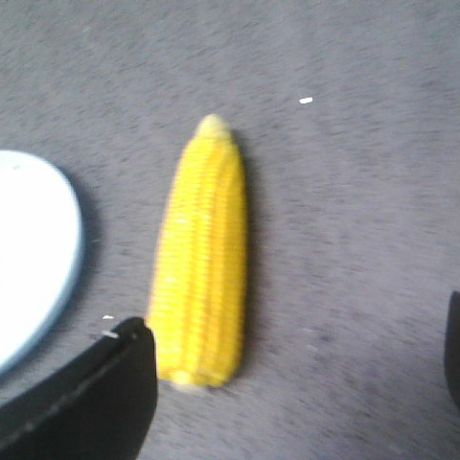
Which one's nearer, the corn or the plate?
corn
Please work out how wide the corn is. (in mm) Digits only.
52
